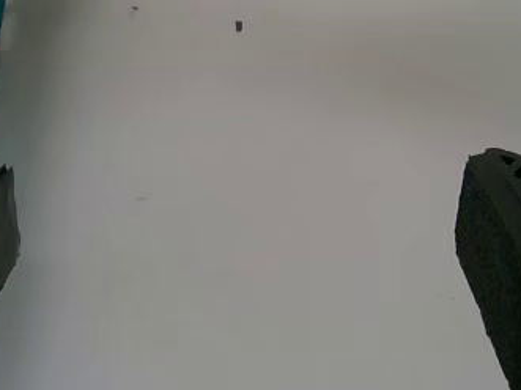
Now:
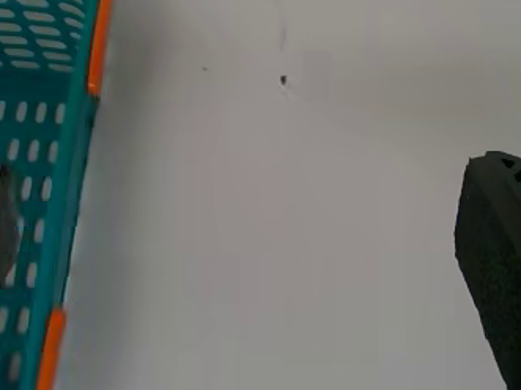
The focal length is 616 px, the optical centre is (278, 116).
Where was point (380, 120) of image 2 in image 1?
[360, 79]
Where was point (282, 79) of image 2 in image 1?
[237, 26]
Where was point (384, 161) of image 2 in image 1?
[364, 132]
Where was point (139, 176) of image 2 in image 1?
[47, 149]
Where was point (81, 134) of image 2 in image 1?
out of view
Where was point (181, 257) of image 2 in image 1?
[99, 254]
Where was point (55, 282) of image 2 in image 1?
out of view
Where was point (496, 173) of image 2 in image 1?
on the gripper
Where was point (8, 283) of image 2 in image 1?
out of view
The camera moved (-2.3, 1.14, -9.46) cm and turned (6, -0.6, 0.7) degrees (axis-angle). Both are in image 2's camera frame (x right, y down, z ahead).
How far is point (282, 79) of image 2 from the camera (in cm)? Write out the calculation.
In image 1: (237, 26)
Lens distortion: small
Corrected for the turn = (237, 26) rotated by (-6, 0.6, -0.7) degrees = (243, 92)
Parallax in x = 243 - 282 = -39 px
Pixels from centre = 243 - 278 = -35 px
Depth = (focal length * move right - pixels from centre * move ahead) / parallax = (616 * (-2.3) - (-35) * (-9.46)) / (-39) = (-1416.8 - 331.1) / (-39) = -1747.9 / (-39) = 44.8 cm
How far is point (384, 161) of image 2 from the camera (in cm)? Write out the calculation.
In image 1: (364, 132)
Lens distortion: small
Corrected for the turn = (364, 132) rotated by (-6, 0.6, -0.7) degrees = (372, 196)
Parallax in y = 196 - 161 = 35 px
Pixels from centre = 196 - 116 = 80 px
Depth = (focal length * move down - pixels from centre * move ahead) / parallax = (616 * 1.14 - 80 * (-9.46)) / 35 = (702.24 - (-756.8)) / 35 = 1459.04 / 35 = 41.7 cm
